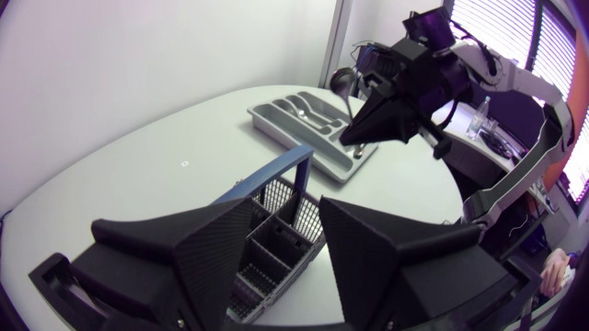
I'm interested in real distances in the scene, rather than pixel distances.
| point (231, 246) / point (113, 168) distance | 56cm |
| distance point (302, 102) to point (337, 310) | 64cm |
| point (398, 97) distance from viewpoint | 22cm |
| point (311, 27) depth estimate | 103cm |
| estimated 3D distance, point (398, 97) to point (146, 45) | 66cm |
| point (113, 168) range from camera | 42cm |
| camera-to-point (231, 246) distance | 8cm |
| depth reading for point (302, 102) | 73cm |
